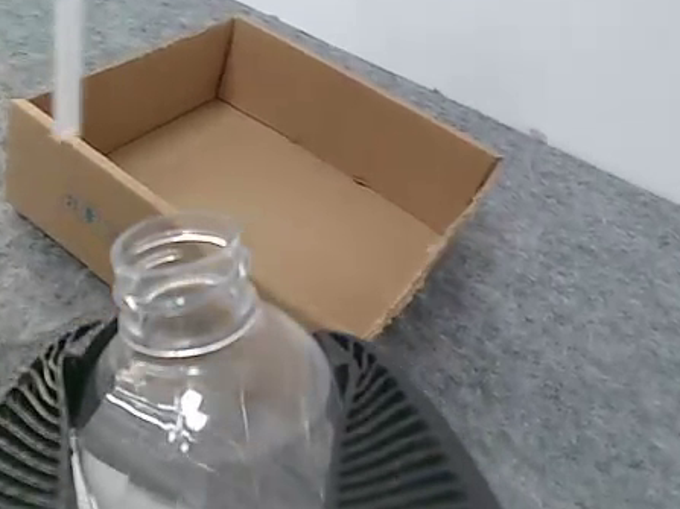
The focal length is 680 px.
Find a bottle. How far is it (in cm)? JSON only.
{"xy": [206, 438], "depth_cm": 10.3}
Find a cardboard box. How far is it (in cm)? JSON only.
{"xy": [347, 189], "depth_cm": 36.4}
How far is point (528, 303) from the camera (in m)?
0.323
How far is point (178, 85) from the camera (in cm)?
36.2
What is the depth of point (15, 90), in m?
0.361
